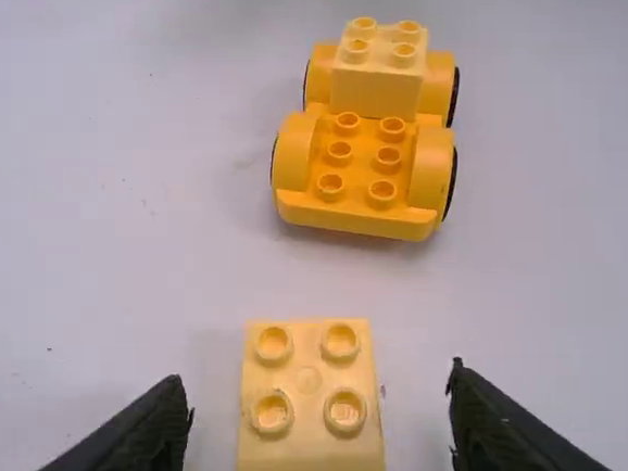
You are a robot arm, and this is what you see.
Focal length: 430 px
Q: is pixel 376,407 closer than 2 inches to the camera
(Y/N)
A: N
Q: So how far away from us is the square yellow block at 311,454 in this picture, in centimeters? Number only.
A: 9.0
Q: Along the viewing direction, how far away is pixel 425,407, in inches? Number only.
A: 4.5
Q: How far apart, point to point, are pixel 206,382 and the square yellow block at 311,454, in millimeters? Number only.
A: 43
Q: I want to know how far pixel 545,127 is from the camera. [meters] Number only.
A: 0.186
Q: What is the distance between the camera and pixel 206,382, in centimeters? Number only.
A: 12.0
